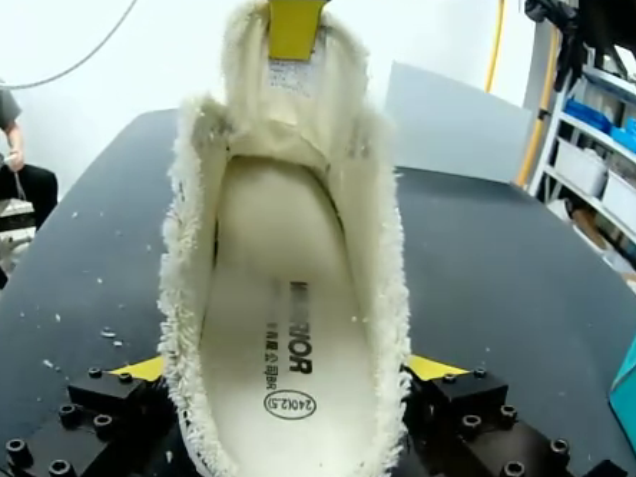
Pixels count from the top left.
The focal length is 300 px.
Query: Can you see whether the surface at 72,188 or the insole at 285,268 is farther from the camera?
Result: The surface at 72,188 lies farther out.
Query: What's the depth of the surface at 244,381 in this frame? A rough figure will do.
Result: Around 9 cm.
Query: Answer this for the image: the surface at 506,55 closer to the camera than the surface at 242,231?
Result: No
Query: If you measured straight from the surface at 506,55 to the surface at 259,365 with a ruler, what would you get? A rough figure will do.
Result: Looks like 226 cm.
Query: What's the distance to the surface at 259,365 from the camera position? A rough figure will do.
Result: 10 cm or so.
Query: Is the surface at 523,132 nearer the camera than the surface at 507,46 is?
Result: Yes
Query: Could you work out the distance between the insole at 285,268 and the surface at 242,231? A rough figure will do.
Result: approx 3 cm
